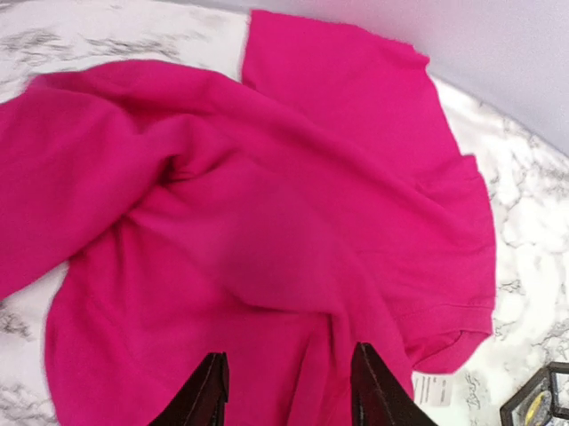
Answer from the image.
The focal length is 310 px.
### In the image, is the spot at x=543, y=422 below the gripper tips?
Yes.

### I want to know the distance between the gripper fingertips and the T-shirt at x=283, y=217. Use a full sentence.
The gap from the gripper tips to the T-shirt at x=283, y=217 is around 107 mm.

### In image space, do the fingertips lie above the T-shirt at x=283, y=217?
No.

